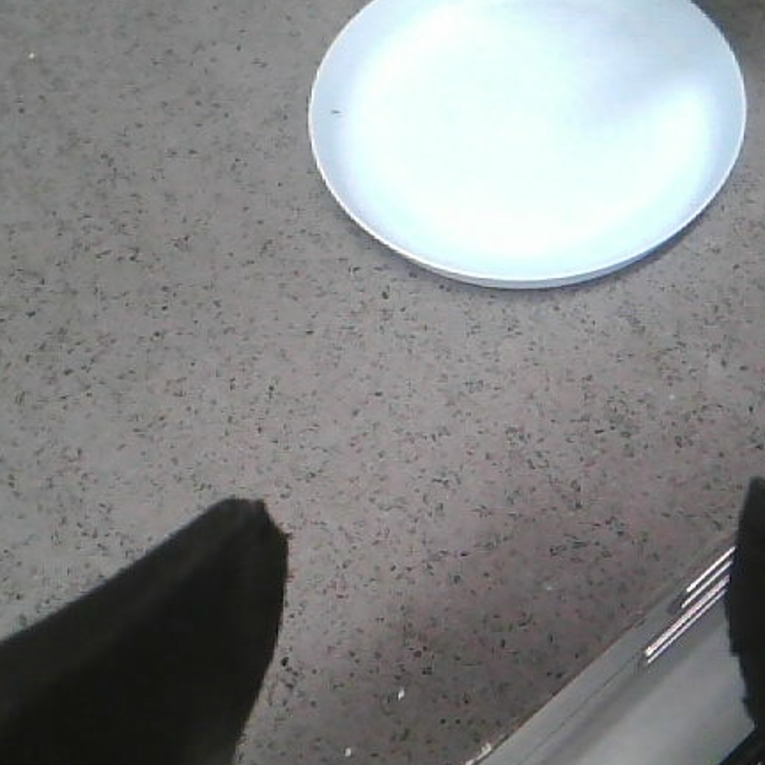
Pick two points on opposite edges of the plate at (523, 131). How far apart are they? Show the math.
Actual span: about 17.9 cm
Opposite edges: (310, 134), (742, 134)
Span in pixels = 742 - 310 = 432 px
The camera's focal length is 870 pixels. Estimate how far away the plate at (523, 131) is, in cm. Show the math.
Depth = focal length * actual span / span in pixels = 870 * 17.9 / 432 = 36.0 cm
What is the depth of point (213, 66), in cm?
41.0
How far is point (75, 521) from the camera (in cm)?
31.1
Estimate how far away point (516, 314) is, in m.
0.34
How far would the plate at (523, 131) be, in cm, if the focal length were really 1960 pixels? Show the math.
Depth = focal length * actual span / span in pixels = 1960 * 17.9 / 432 = 81.2 cm
